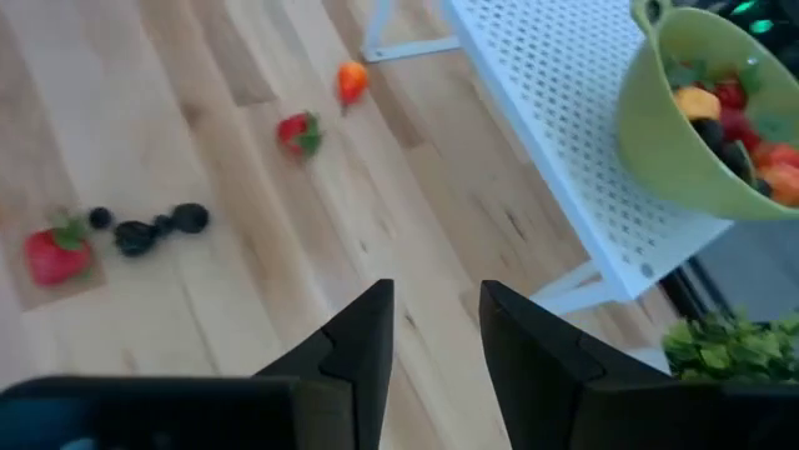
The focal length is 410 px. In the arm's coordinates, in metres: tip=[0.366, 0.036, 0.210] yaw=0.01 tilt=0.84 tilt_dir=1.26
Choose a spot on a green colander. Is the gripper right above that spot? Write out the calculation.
Green colander: at (669, 161)
Spot straight below the gripper: (315, 367)
Gap right in the picture ~ 0.168 m
Gap up in the picture ~ 0.102 m
Picture right, in the arm's axes = (cos(yaw), sin(yaw)) = (cos(0.01), sin(0.01)) = (1.000, 0.010)
Picture up, in the arm's axes = (-sin(yaw), cos(yaw)) = (-0.010, 1.000)
Move = gap right * picture right + gap up * picture up = 0.168 * (1.000, 0.010) + 0.102 * (-0.010, 1.000) = (0.167, 0.104) m
Target = tip + move = (0.366, 0.036) + (0.167, 0.104) = (0.533, 0.140) m
Length of the move = sqrt(0.167**2 + 0.104**2) = 0.197 m
Lined up (within 0.02 m)? 0.197 >= 0.02, so no
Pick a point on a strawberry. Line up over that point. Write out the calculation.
Strawberry: at (297, 129)
Spot straight below the gripper: (315, 367)
Gap right in the picture ~ -0.036 m
Gap up in the picture ~ 0.184 m
Picture right, in the arm's axes = (cos(yaw), sin(yaw)) = (cos(0.01), sin(0.01)) = (1.000, 0.010)
Picture up, in the arm's axes = (-sin(yaw), cos(yaw)) = (-0.010, 1.000)
Move = gap right * picture right + gap up * picture up = -0.036 * (1.000, 0.010) + 0.184 * (-0.010, 1.000) = (-0.038, 0.184) m
Target = tip + move = (0.366, 0.036) + (-0.038, 0.184) = (0.328, 0.220) m
Length of the move = sqrt((-0.038)**2 + 0.184**2) = 0.188 m
Lined up to begin with (within 0.02 m)? 0.188 >= 0.02, so no
